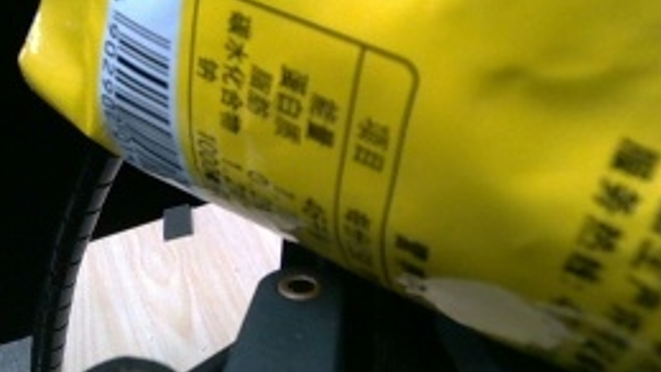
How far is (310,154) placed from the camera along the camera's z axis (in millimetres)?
72

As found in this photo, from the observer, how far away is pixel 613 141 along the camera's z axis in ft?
0.157

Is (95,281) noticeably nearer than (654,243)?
No

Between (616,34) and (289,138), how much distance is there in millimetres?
39

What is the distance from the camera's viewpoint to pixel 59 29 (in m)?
0.074

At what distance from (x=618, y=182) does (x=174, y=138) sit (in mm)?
55

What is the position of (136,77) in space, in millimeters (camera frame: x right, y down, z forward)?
(-24, -14, 68)

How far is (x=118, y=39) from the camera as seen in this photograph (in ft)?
0.220

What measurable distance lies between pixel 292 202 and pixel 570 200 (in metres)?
0.031

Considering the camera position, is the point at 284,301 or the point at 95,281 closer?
the point at 284,301

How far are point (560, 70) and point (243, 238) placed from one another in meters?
0.356

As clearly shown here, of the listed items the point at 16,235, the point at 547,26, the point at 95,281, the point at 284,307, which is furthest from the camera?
the point at 16,235

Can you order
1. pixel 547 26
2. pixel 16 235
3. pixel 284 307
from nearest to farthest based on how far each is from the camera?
pixel 547 26 < pixel 284 307 < pixel 16 235

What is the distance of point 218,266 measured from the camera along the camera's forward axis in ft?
1.196

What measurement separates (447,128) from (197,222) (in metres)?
0.385

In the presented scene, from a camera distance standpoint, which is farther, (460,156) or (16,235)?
(16,235)

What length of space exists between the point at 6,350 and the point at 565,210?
146.1 cm

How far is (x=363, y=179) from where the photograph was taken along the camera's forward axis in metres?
0.070

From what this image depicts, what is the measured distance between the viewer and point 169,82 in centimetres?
6.6

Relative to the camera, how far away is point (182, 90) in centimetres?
6.6

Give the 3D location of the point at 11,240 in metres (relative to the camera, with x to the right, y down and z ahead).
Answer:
(-0.572, 0.098, 0.972)

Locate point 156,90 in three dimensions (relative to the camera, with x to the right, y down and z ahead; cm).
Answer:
(-2.1, -1.2, 6.7)

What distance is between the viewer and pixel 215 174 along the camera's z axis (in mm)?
83
